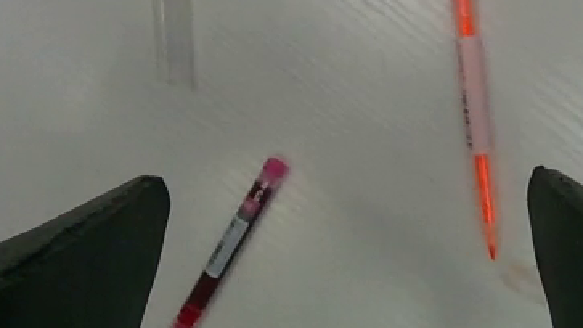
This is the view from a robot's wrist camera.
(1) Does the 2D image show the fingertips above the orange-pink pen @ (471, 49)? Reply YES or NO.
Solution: NO
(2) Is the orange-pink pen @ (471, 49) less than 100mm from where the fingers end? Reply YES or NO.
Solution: NO
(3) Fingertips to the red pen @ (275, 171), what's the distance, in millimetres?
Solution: 137mm
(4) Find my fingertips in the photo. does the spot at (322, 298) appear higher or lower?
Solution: lower
